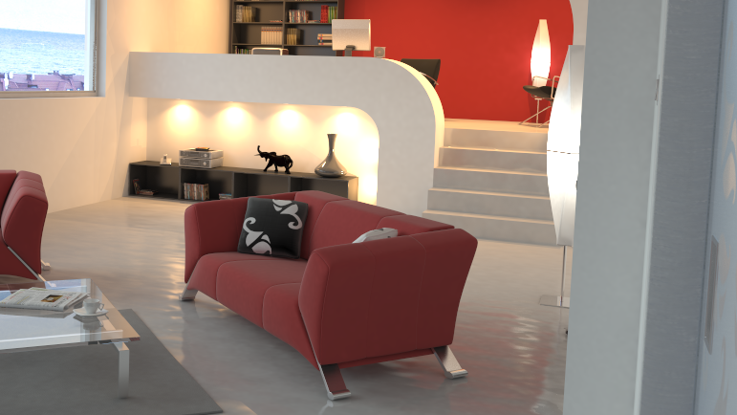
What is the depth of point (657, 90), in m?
2.089
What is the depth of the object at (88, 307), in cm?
421.1
